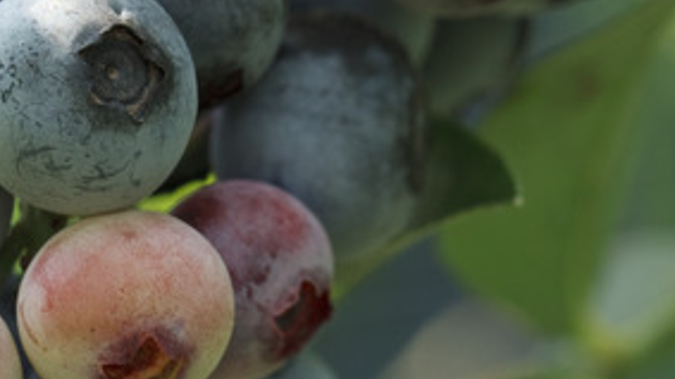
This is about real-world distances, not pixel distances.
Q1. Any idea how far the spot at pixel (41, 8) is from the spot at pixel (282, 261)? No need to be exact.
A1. 2 cm.

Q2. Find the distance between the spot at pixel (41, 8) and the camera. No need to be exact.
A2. 17 cm.

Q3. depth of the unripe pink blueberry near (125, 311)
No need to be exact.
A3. 17 cm.

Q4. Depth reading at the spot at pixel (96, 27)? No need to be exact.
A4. 17 cm.

